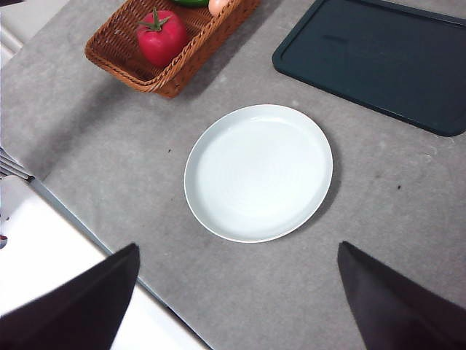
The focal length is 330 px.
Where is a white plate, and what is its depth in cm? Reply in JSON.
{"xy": [258, 173], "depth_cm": 41.3}
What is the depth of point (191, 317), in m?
0.366
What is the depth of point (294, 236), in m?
0.370
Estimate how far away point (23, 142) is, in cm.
57.2
